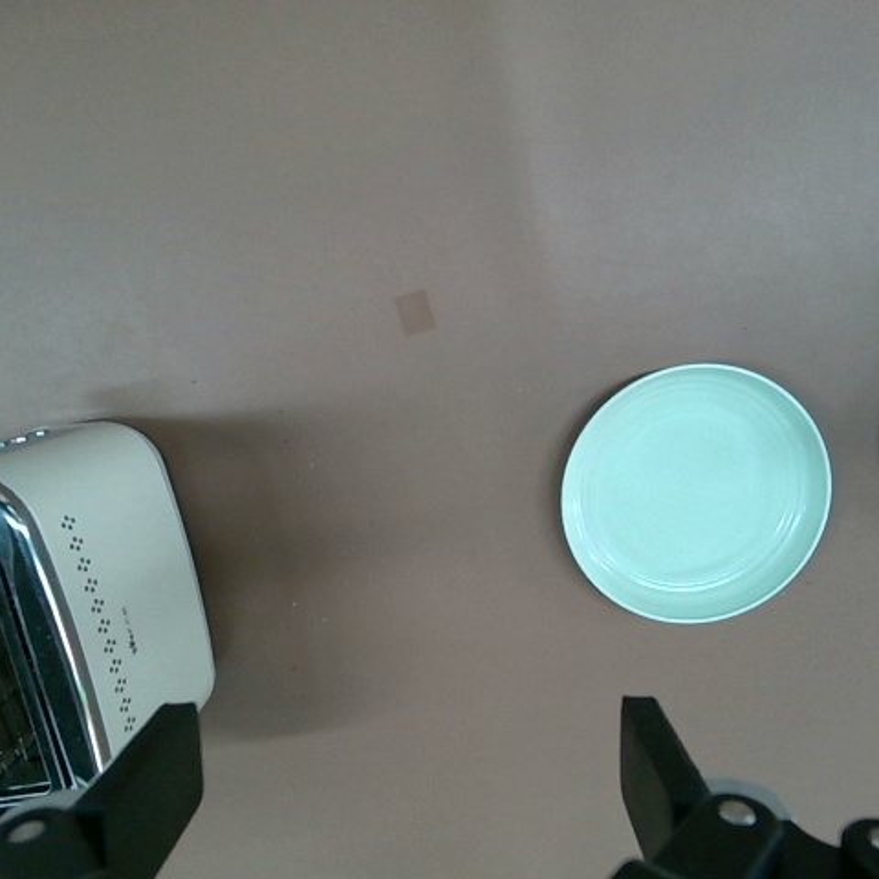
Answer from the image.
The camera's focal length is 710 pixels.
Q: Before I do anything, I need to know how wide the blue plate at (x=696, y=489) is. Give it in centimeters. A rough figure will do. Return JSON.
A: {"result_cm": 20}
